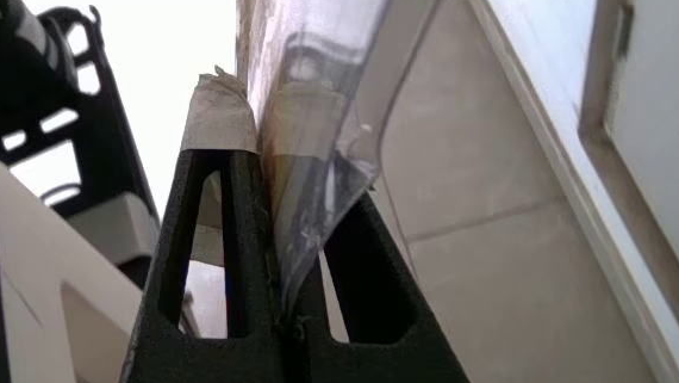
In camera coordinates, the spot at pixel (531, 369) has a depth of 1.34 meters.
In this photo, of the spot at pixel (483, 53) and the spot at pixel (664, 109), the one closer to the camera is the spot at pixel (664, 109).
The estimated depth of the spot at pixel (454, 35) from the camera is 1.69 meters.
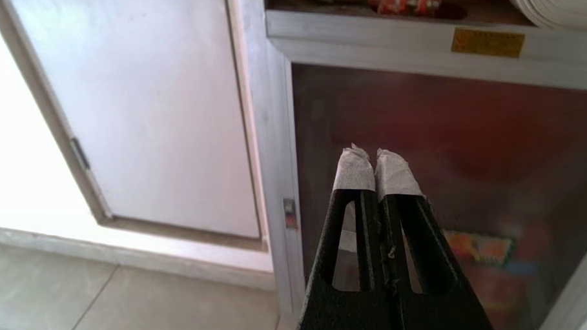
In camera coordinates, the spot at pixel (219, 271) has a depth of 1.38 meters.
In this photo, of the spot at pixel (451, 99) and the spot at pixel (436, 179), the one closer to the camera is the spot at pixel (451, 99).
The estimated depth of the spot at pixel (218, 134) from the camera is 1.06 meters.
